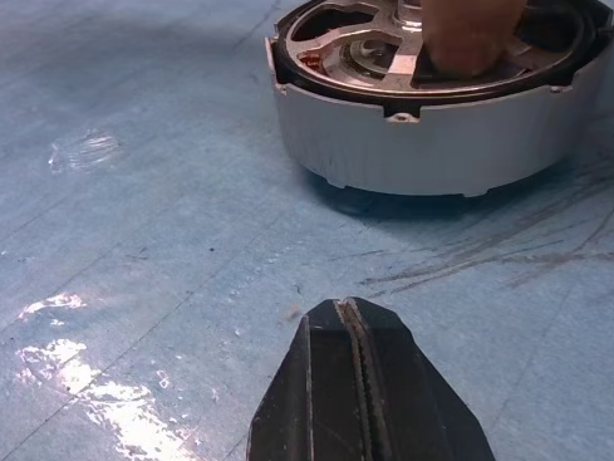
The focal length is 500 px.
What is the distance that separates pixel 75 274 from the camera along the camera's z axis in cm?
15.8

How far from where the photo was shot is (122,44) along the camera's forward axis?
0.299 meters

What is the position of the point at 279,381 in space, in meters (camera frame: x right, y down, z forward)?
(-0.004, 0.024, 0.076)

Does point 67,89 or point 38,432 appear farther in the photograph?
point 67,89

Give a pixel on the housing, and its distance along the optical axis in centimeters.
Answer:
(443, 135), 13.5 centimeters

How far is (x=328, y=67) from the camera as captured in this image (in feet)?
0.508

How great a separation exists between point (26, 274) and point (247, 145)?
95 mm

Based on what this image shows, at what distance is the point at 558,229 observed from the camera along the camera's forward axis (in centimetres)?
15.0

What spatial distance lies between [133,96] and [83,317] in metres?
0.139

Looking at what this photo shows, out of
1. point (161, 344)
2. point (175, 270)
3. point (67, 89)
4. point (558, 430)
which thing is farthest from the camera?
point (67, 89)

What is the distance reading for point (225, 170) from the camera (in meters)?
0.191

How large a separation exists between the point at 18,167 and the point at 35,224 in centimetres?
4.7

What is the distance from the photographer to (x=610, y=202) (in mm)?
155

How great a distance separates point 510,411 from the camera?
0.367ft

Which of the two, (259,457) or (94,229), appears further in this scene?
(94,229)

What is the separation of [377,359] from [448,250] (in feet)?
0.271

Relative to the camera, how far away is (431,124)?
0.436 ft

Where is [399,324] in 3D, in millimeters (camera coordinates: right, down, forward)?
(16, 16, 86)
